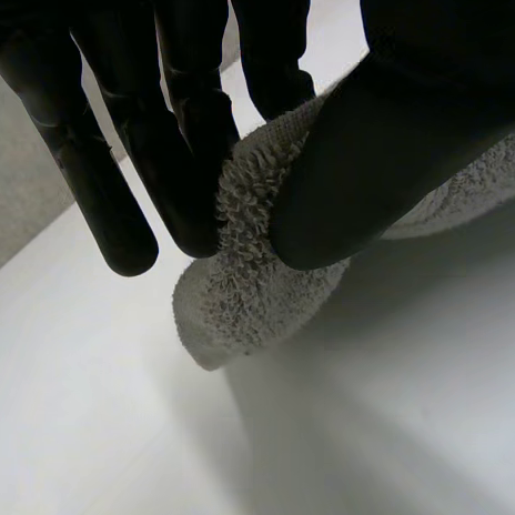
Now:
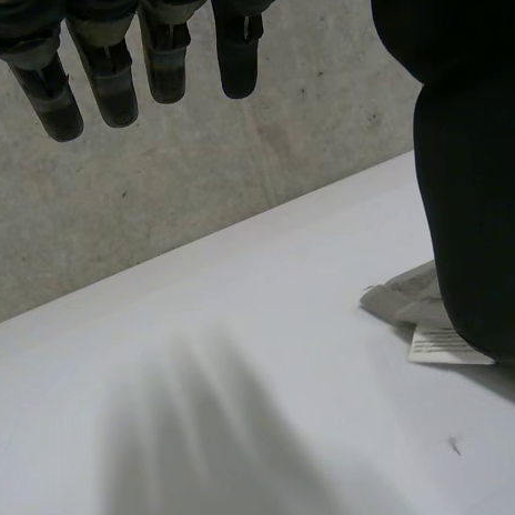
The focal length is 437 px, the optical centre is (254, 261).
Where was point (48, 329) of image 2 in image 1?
[38, 266]
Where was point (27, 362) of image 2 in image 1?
[37, 293]
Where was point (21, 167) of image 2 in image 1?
out of view
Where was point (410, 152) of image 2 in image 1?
hidden
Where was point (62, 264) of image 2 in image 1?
[21, 214]
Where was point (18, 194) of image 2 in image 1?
out of view
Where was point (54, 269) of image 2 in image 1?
[16, 219]
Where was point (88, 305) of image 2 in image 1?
[60, 239]
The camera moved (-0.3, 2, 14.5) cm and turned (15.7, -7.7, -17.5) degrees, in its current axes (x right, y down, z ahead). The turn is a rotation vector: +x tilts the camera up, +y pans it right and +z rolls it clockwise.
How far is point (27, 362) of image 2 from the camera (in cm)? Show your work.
Same point in image 1: (37, 293)
Lens distortion: small
With the camera's turn undone = (37, 293) rotated by (-15.7, 7.7, 17.5) degrees = (81, 353)
Disparity in x = 81 − 27 = 54 px
Pixels from centre = 81 − 254 = -173 px
Depth = (focal length × move right − pixels from centre × move ahead) / disparity = (437 × (-0.3) − (-173) × 14.5) / 54 = (-131.1 − (-2508.5)) / 54 = 2377.4 / 54 = 44.0 cm
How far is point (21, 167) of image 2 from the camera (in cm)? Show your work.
Same point in image 1: out of view, so can't triangulate
Depth by eye ≈ 56.1 cm
